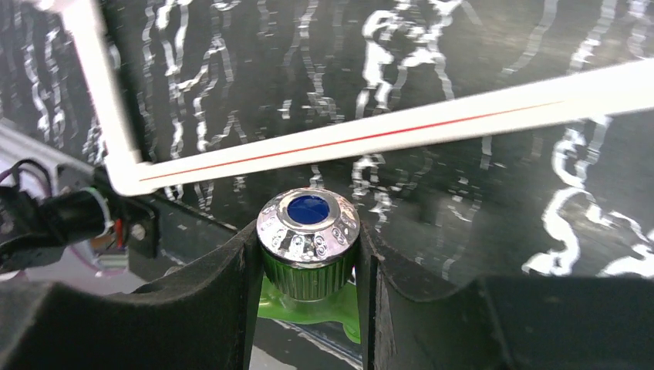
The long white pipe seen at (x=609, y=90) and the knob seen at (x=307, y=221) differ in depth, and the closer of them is the knob.
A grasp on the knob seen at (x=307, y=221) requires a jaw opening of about 0.03 metres.
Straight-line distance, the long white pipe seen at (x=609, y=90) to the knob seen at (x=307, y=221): 0.17 metres.
